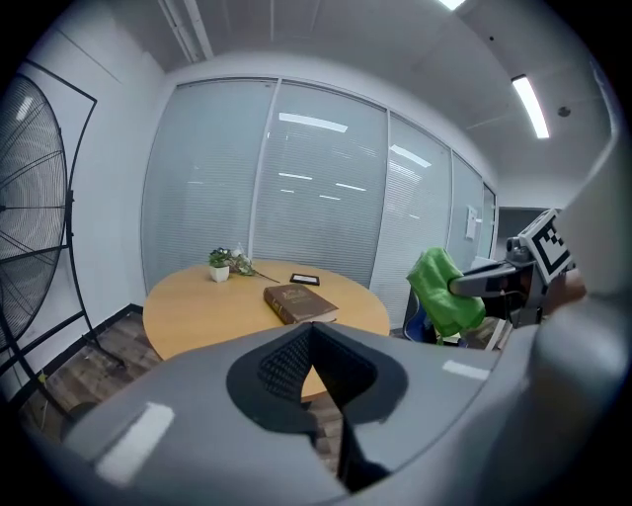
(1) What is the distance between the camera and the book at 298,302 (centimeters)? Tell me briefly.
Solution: 44.3 centimeters or so.
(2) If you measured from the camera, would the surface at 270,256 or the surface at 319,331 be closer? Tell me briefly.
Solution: Closer: the surface at 319,331
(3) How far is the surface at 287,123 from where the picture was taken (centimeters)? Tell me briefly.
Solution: 98.2 centimeters from the camera.
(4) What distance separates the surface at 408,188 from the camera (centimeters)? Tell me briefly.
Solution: Roughly 128.6 centimeters from the viewpoint.
